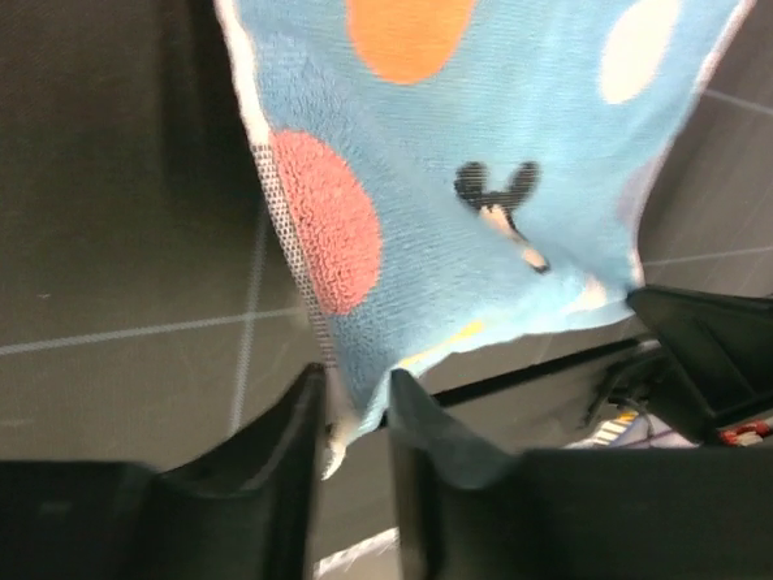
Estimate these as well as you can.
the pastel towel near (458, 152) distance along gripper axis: 9 centimeters
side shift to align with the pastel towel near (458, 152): right by 4 centimeters
